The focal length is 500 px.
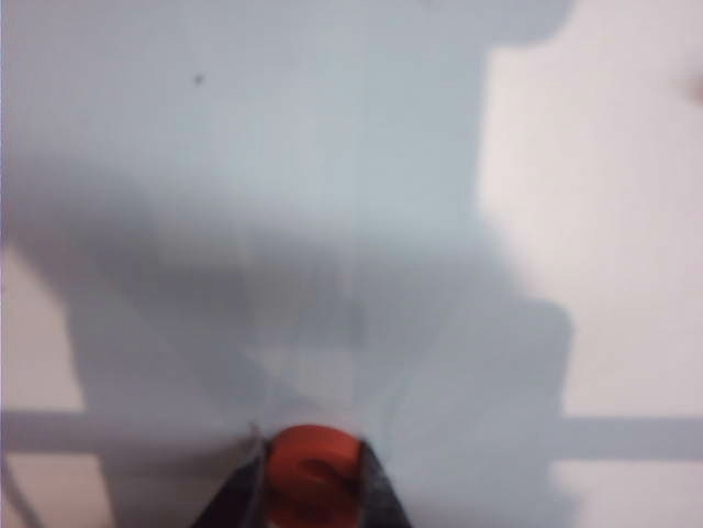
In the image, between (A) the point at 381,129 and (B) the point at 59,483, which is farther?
(B) the point at 59,483

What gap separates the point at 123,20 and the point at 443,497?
9.6cm

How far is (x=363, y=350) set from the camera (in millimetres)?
84

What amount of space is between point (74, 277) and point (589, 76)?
81 mm

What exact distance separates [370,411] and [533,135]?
5.3cm

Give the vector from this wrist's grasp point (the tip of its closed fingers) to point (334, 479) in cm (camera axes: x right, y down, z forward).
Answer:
(0.5, 0.1, -0.8)

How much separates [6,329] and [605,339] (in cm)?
9.9

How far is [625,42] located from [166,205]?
0.218ft

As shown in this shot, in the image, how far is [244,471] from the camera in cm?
8.5

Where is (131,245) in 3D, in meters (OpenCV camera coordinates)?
(-0.035, -0.003, 0.077)

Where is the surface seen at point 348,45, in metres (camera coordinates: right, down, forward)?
(-0.001, -0.028, 0.065)

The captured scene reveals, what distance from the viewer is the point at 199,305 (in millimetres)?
81

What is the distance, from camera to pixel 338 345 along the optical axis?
0.08 m

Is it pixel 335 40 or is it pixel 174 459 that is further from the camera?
pixel 174 459

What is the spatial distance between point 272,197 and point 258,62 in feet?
0.06

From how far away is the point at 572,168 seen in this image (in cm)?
7.0

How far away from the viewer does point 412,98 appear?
0.220ft

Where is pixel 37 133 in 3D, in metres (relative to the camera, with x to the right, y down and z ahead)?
(-0.045, -0.018, 0.070)

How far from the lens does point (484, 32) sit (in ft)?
0.21

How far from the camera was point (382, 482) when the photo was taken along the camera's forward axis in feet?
0.28

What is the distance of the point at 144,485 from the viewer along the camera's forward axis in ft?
0.32

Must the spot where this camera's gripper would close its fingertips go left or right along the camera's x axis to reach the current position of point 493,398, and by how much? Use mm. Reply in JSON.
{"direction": "right", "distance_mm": 33}

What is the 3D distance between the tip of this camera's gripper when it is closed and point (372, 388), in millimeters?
21
